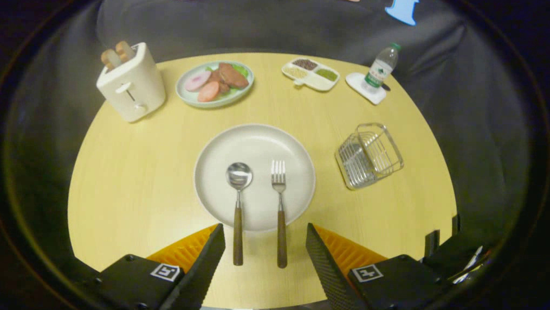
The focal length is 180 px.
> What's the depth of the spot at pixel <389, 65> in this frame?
377 millimetres
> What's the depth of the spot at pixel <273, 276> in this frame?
219 millimetres
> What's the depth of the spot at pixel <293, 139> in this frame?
322 millimetres
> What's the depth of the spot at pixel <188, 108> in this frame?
367 millimetres
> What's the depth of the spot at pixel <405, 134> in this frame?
419 millimetres
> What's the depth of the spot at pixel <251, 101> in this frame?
399 millimetres
